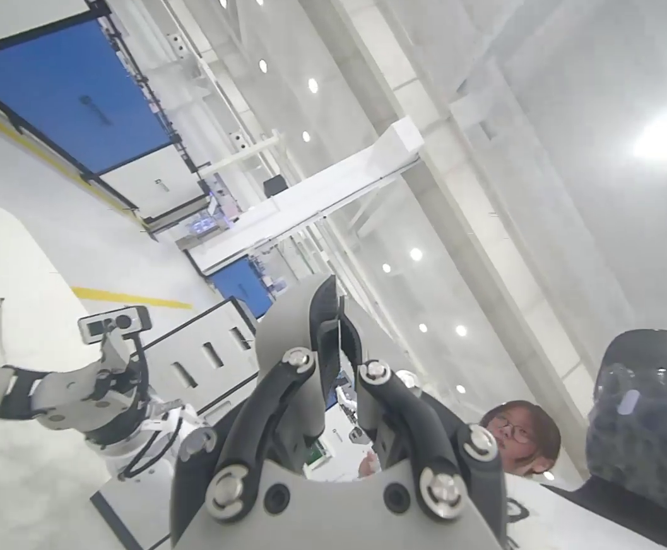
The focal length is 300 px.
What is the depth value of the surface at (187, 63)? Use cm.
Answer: 442.6 cm.
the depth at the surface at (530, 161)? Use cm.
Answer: 252.7 cm.
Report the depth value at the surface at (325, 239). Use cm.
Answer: 529.8 cm.
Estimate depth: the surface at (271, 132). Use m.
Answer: 4.886 m.
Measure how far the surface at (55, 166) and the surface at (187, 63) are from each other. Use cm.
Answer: 306.7 cm.
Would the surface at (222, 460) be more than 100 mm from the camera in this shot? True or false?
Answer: False.
